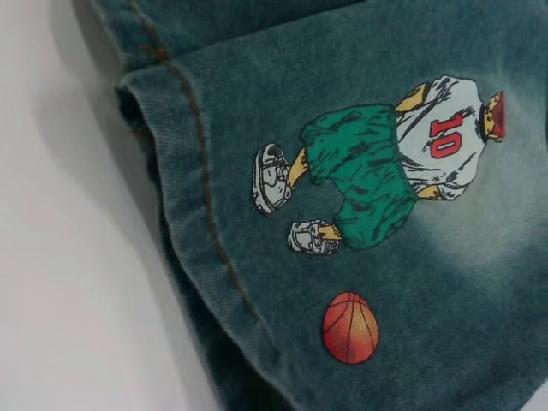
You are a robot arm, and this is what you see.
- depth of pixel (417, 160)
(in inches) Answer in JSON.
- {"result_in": 9.7}
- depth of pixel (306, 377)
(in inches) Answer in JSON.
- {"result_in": 7.5}
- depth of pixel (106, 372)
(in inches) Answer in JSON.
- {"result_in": 6.2}
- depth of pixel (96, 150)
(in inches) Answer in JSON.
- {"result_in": 6.7}
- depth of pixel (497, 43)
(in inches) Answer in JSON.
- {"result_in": 10.7}
